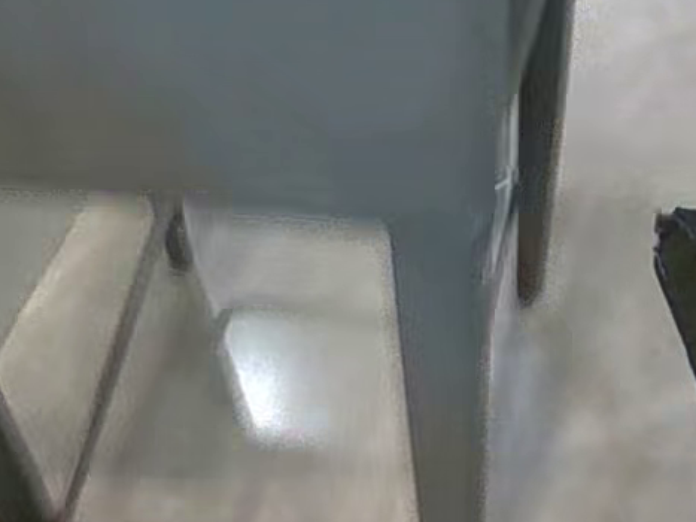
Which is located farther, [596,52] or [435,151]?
[596,52]

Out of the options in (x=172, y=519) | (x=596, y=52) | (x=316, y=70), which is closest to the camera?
(x=316, y=70)

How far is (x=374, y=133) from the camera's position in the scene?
345mm

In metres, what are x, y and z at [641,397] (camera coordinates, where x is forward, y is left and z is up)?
(0.942, -0.274, -0.129)

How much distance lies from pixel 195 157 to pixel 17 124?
7.5 cm

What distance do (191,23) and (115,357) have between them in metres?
0.741

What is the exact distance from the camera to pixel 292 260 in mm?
1086

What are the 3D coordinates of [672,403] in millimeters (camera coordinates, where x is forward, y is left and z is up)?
(935, -300, -133)

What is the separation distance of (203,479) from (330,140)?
2.062 feet

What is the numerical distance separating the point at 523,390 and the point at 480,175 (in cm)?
61.9

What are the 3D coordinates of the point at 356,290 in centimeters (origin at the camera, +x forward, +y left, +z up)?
(105.0, -0.7, -3.2)

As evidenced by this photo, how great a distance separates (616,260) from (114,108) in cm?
79.2

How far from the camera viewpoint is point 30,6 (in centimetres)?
32.8

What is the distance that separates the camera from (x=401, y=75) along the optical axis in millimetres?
324

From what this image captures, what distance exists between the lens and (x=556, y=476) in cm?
89.3

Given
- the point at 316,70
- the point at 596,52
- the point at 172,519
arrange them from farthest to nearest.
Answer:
the point at 596,52
the point at 172,519
the point at 316,70

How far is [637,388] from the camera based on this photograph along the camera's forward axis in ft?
3.116

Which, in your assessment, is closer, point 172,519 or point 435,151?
point 435,151

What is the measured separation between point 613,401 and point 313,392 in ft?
0.936

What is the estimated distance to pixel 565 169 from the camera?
115.5cm

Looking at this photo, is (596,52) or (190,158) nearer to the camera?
(190,158)

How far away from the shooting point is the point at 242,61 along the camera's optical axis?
330mm

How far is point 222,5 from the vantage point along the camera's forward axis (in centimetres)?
31.4
